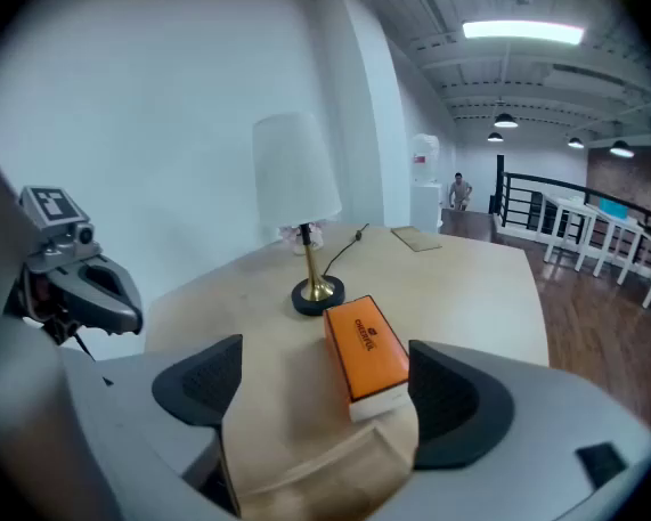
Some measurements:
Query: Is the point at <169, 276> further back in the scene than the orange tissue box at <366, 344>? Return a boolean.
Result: True
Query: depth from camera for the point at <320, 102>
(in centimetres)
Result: 79.5 cm
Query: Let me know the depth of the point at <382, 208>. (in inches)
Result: 40.4 in
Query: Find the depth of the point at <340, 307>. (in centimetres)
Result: 26.5 cm
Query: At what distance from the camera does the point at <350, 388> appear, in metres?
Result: 0.153 m
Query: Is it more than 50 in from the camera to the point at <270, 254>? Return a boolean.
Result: False
